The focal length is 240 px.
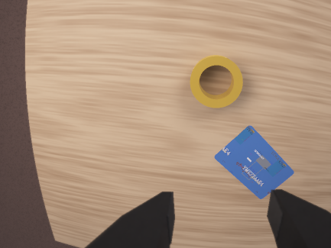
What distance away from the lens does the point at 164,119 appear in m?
0.256

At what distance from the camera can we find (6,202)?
1498 millimetres

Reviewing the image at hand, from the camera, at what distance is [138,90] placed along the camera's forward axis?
0.249m

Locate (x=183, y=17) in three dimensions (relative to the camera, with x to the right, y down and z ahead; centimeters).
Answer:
(1.6, -10.2, 21.9)

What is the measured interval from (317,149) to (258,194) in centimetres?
9.0

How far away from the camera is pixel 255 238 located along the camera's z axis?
29.6cm

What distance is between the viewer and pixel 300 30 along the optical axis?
204 mm

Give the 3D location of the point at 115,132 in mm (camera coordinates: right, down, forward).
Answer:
(-56, 9, 269)

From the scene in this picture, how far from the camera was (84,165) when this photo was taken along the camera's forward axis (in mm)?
291

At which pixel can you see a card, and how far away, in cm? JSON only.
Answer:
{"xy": [254, 163], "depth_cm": 25.7}

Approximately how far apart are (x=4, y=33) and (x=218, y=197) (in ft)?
4.473

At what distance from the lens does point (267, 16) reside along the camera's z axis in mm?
205

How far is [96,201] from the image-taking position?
308mm
